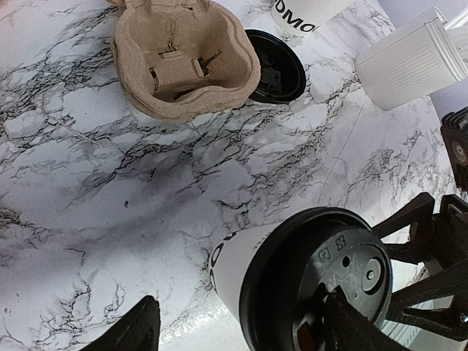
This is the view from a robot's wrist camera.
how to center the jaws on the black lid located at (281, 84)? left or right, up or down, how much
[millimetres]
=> Jog 45 mm right and 77 mm up.
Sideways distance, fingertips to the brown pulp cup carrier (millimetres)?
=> Estimate: 46 mm left.
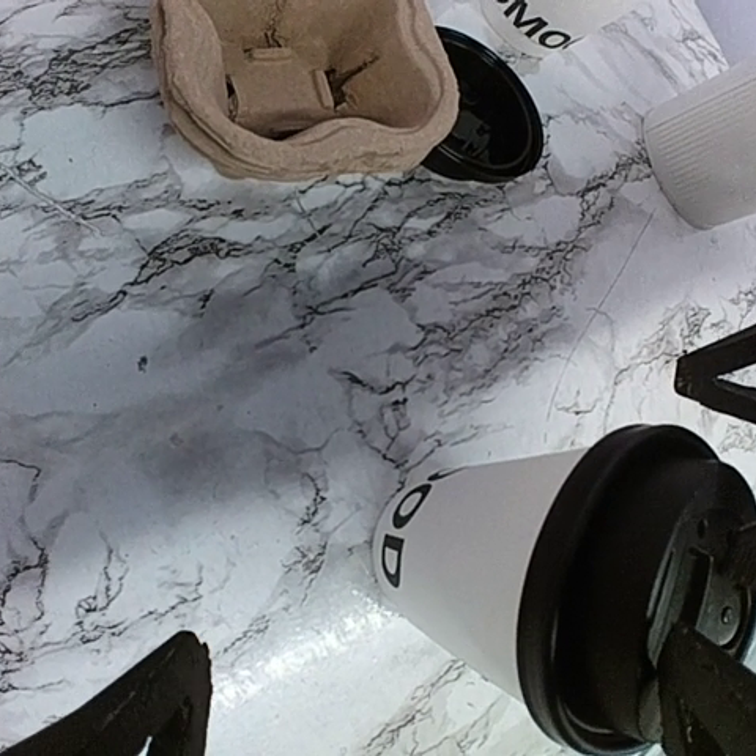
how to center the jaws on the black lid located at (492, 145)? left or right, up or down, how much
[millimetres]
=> Jog 31 mm right and 95 mm up.
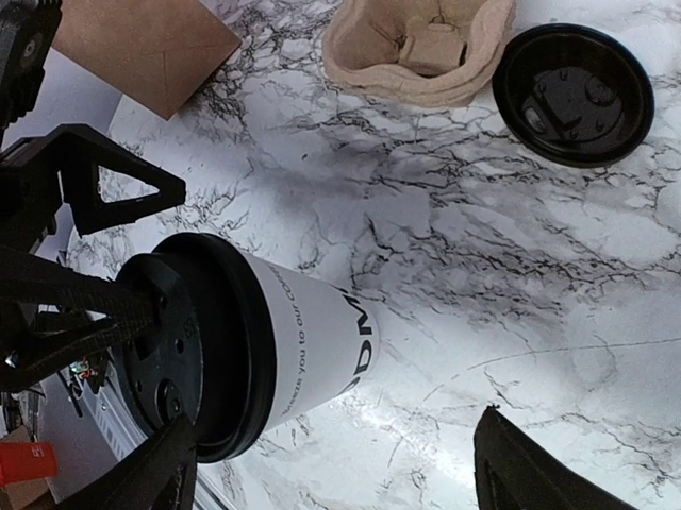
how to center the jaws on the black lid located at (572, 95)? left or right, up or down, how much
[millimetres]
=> Jog 134 mm right and 96 mm up.
